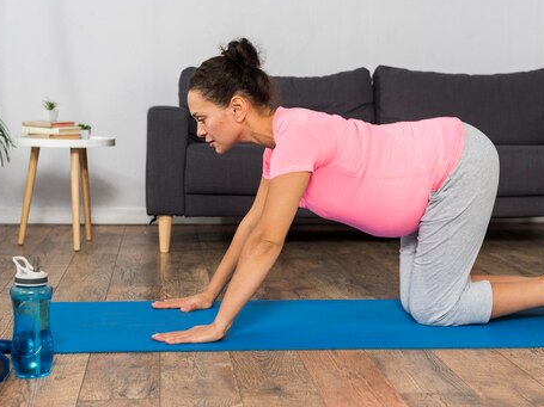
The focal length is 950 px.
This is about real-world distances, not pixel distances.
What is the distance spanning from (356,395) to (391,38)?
3298 mm

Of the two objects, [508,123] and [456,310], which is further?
[508,123]

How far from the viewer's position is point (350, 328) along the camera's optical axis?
2477mm

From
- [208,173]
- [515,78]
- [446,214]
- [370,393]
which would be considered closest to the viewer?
[370,393]

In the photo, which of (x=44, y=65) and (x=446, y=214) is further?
(x=44, y=65)

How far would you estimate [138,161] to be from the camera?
16.0 feet

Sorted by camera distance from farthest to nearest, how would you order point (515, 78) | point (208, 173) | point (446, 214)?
point (515, 78) > point (208, 173) > point (446, 214)

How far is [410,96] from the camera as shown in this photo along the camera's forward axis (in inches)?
175

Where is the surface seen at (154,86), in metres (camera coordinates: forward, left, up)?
(4.81, 0.59, 0.59)

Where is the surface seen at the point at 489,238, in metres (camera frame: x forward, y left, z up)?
(4.41, -1.01, -0.16)

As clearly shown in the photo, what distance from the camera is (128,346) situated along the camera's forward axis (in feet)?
7.42

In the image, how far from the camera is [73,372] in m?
2.06

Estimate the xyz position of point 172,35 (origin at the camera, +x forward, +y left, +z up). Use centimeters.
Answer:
(480, 50, 85)

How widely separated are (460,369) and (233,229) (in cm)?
266

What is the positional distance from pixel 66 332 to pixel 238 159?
63.9 inches

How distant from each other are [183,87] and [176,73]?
43cm

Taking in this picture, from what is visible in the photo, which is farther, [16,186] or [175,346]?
[16,186]

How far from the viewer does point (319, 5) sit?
4.86 m

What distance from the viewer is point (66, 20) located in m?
4.73

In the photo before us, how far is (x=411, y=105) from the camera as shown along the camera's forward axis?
14.5 feet

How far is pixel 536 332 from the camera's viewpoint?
2419mm

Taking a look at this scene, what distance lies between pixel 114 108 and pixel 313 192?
2.72m

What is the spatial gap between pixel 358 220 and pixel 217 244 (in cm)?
188
